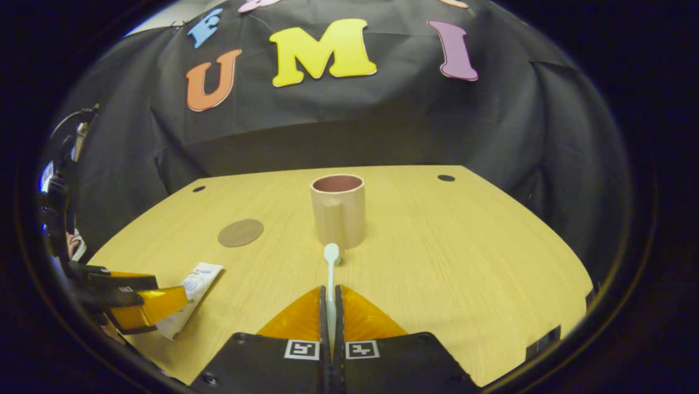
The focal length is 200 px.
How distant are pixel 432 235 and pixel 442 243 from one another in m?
0.025

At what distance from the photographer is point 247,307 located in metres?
0.175

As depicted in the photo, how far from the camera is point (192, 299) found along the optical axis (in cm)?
15.3

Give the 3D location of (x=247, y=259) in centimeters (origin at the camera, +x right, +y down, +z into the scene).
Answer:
(-15.3, 10.6, 25.7)

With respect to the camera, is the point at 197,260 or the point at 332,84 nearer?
the point at 197,260

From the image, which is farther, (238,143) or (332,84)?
(238,143)

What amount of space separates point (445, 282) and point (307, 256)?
0.195m

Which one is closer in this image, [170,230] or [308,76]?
[170,230]

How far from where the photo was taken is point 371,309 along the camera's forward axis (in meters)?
0.107

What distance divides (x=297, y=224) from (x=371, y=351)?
307 millimetres

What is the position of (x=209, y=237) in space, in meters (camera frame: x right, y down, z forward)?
(-0.268, 0.087, 0.303)

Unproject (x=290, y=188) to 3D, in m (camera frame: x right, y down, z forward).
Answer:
(-0.155, -0.025, 0.510)

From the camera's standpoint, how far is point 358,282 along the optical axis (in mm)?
224

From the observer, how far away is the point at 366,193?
1.532 ft

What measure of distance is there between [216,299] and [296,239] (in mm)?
169

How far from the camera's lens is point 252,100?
56.0 cm

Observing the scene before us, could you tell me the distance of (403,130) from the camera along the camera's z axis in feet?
1.944

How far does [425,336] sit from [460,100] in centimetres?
71.5

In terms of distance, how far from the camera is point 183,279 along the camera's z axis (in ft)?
0.638

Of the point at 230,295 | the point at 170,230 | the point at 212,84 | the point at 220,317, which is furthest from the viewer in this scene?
the point at 212,84

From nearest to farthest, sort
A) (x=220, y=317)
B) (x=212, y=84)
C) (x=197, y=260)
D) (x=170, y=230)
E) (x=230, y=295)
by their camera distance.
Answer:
(x=220, y=317) < (x=230, y=295) < (x=197, y=260) < (x=170, y=230) < (x=212, y=84)

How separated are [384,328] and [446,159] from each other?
2.210 feet

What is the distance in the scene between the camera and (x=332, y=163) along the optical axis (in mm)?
661
